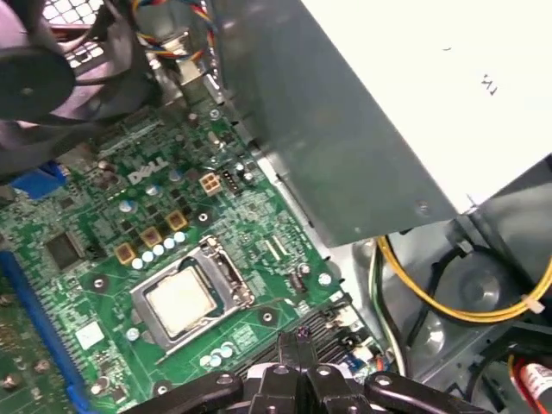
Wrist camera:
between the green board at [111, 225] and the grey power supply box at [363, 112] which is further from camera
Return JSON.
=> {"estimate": "green board"}
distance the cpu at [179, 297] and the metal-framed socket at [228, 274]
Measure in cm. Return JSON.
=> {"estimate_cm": 3.2}
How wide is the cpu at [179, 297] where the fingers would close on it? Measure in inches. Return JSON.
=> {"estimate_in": 1.3}
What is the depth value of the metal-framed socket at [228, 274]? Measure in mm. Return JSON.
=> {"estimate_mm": 211}
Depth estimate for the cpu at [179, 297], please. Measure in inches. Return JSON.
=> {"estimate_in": 8.1}
